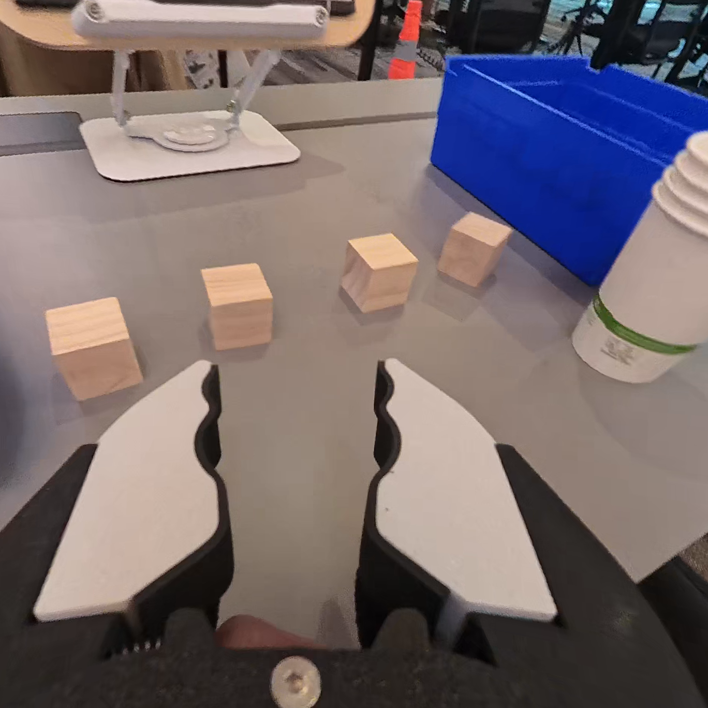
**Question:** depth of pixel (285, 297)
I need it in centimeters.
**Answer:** about 32.6 cm

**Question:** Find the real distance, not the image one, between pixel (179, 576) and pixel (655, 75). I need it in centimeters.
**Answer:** about 553.1 cm

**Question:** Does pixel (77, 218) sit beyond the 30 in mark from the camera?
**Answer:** no

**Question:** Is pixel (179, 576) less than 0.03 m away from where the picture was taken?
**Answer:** no

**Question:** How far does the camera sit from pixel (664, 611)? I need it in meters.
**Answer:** about 0.364 m

